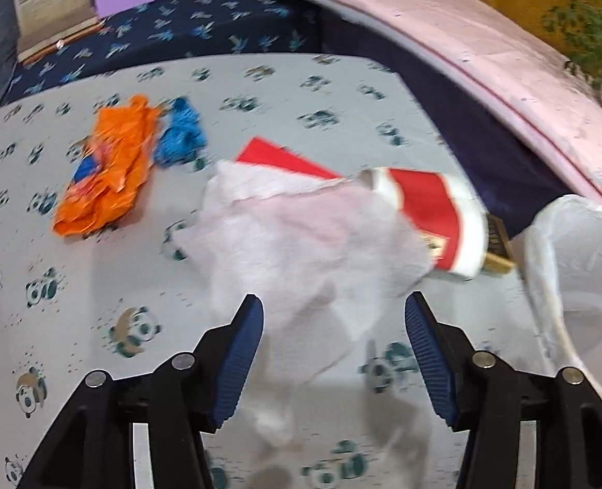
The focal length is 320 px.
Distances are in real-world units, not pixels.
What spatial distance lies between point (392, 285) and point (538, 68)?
604 mm

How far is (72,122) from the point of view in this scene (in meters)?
0.276

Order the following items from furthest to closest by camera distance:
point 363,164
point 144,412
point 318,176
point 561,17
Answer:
point 561,17 → point 363,164 → point 318,176 → point 144,412

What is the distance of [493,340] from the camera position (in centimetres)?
18.6

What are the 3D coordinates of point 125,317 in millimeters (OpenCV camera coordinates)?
(-113, 49, 179)

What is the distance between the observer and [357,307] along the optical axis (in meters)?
0.197

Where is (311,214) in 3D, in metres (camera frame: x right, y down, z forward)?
(0.006, -0.017, 0.176)

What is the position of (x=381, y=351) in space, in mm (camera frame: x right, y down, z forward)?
(47, 66, 182)

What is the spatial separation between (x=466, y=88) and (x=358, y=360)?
0.382m

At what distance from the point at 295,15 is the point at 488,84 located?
476mm

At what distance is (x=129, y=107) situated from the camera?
250 mm

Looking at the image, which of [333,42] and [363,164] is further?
[333,42]

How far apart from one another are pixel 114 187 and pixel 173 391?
17.6 centimetres

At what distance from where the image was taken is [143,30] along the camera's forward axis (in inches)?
18.58

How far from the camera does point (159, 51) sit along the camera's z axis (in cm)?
45.8

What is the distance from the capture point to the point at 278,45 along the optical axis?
0.626 meters

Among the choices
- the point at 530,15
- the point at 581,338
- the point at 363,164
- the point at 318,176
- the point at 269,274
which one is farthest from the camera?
the point at 530,15

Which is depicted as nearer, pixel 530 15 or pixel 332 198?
pixel 332 198

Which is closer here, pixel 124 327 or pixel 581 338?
pixel 124 327

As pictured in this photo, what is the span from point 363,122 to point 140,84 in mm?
270

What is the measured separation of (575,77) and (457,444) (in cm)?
85.6

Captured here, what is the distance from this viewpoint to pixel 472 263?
0.192 meters

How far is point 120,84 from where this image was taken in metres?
0.314
